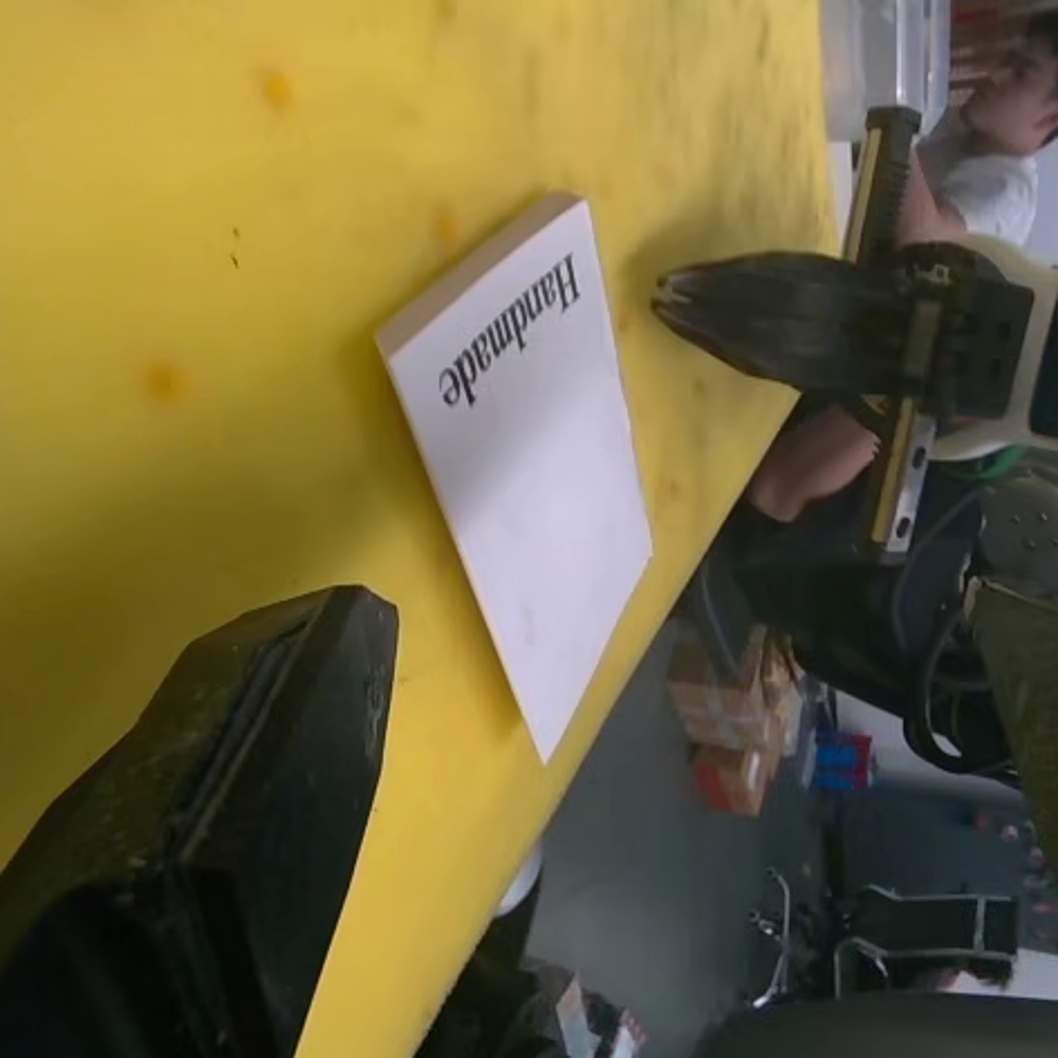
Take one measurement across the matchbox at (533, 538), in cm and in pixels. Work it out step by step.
True span ≈ 9.2 cm
Opposite edges: (478, 249), (569, 723)
Span in pixels = √((569 − 478)² + (723 − 249)²) = 483 px
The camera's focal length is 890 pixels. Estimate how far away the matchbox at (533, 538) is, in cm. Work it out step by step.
Distance from the camera = focal length × true span / span in pixels = 890 × 9.2 / 483 = 17.0 cm
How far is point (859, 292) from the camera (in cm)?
22.7
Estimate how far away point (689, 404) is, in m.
0.264
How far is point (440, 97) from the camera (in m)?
0.143
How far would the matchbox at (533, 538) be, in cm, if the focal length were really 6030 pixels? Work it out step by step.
Distance from the camera = focal length × true span / span in pixels = 6030 × 9.2 / 483 = 114.9 cm
